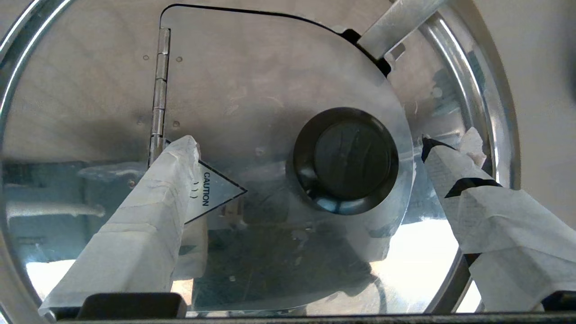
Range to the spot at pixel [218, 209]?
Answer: 5 inches
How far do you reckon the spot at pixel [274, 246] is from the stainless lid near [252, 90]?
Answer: 3 inches
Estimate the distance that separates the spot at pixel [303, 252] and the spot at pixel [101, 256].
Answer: 3 inches
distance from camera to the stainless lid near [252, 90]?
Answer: 5 inches
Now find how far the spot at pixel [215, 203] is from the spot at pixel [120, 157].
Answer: 2 inches
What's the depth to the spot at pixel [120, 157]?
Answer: 5 inches
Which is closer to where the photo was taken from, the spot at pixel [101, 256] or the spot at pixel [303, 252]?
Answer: the spot at pixel [101, 256]
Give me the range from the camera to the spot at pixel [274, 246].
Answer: 5 inches
